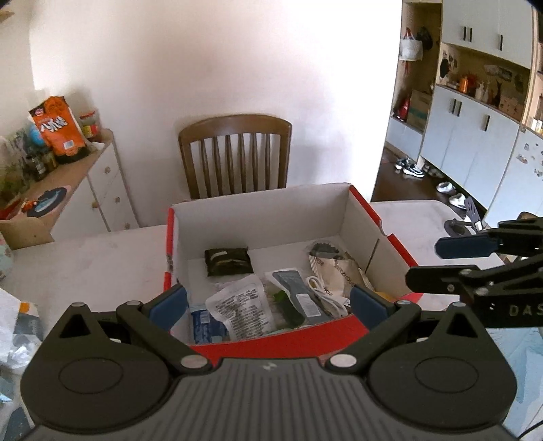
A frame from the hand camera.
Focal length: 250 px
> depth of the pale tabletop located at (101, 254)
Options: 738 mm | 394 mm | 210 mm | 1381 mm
394 mm
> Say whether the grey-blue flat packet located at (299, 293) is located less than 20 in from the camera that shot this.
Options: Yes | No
Yes
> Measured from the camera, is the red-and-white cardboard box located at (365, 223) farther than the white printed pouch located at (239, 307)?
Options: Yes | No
Yes
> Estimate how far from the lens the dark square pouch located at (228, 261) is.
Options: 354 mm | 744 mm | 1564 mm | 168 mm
354 mm
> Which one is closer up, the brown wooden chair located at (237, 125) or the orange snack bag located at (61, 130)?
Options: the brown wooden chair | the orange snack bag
the orange snack bag
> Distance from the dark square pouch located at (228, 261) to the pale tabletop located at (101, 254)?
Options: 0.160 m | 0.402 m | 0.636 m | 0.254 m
0.254 m
